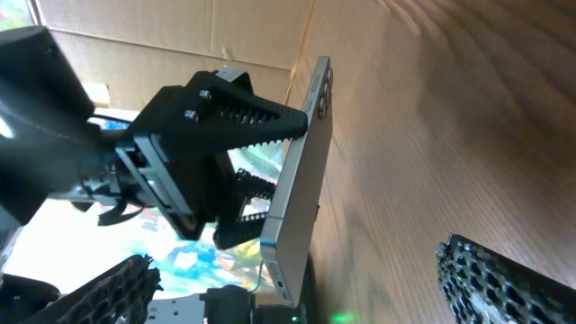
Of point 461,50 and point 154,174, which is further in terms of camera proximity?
point 461,50

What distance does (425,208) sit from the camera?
9.35 inches

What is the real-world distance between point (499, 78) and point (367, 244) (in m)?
0.21

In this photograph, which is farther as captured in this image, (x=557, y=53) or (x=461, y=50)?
(x=461, y=50)

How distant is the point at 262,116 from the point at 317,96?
39 mm

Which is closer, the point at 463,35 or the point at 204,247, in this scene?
the point at 463,35

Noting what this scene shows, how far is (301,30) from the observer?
27.71 inches

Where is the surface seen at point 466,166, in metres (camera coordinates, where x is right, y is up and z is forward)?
(0.126, -0.004, 0.201)

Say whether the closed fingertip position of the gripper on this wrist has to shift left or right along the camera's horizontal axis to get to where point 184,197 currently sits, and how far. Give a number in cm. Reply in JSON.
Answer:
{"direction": "left", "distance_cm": 5.9}

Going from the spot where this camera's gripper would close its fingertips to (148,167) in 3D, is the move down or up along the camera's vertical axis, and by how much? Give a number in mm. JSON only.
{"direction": "up", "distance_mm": 31}

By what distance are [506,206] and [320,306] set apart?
338 mm

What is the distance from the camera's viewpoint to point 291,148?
15.8 cm

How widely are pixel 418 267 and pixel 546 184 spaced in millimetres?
118

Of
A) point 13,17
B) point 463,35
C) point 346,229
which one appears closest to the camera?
point 463,35

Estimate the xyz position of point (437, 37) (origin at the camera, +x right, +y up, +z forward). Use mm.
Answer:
(127, 103, 242)

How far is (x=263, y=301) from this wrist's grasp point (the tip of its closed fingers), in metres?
0.42

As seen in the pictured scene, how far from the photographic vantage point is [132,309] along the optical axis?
9.2 cm

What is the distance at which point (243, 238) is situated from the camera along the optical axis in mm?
212

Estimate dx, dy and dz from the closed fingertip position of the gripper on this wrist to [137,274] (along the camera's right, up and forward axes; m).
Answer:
(-0.048, -0.002, 0.000)

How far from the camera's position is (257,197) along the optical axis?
241 mm

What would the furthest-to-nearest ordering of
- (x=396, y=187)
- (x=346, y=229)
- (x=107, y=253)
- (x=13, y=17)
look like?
(x=107, y=253) → (x=13, y=17) → (x=346, y=229) → (x=396, y=187)

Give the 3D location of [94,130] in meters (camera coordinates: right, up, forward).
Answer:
(-0.132, 0.021, 0.201)

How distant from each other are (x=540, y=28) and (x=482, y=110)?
52 millimetres

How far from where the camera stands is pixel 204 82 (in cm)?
17.3

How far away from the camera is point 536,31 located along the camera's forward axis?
163mm

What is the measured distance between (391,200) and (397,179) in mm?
21

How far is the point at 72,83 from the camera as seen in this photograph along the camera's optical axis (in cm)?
19.0
